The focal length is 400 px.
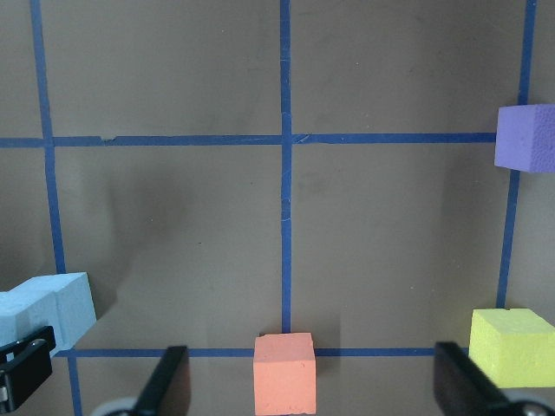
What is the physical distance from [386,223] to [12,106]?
404 mm

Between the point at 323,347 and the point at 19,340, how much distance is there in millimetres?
297

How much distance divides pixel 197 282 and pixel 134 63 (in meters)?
0.236

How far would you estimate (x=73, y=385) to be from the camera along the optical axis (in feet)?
1.533

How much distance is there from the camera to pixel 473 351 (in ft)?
1.454

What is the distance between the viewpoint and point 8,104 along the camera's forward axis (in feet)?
1.327

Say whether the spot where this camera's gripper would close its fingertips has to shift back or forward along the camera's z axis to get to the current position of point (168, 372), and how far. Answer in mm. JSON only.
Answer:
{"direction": "back", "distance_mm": 36}

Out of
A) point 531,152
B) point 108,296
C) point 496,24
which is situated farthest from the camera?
point 108,296

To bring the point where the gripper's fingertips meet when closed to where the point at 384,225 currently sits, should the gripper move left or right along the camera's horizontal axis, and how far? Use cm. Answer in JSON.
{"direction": "right", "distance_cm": 9.8}

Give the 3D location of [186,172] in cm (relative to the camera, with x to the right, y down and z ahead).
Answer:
(-10.1, -3.4, 41.9)

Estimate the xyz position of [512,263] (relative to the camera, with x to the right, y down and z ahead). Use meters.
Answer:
(0.252, 0.063, 0.437)

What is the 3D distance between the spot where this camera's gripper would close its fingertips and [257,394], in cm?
27.5

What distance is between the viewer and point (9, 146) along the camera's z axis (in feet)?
1.354

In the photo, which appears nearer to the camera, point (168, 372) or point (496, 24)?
point (168, 372)

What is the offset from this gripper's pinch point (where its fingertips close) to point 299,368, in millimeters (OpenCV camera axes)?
(6, 101, 235)

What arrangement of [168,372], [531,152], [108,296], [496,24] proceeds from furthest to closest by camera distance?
[108,296]
[496,24]
[531,152]
[168,372]

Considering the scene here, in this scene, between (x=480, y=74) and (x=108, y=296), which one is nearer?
(x=480, y=74)

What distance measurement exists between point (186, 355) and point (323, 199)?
29.6 cm

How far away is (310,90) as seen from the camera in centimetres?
40.3

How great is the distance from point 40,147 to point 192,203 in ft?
0.545

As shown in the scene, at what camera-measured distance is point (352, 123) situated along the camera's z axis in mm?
409

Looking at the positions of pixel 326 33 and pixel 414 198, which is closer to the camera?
pixel 326 33

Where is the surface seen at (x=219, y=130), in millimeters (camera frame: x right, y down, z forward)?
(-64, -77, 411)

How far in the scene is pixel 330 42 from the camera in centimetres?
39.4

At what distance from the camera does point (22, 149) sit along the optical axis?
1.356 ft

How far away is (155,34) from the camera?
0.393m

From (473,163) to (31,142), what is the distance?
457 mm
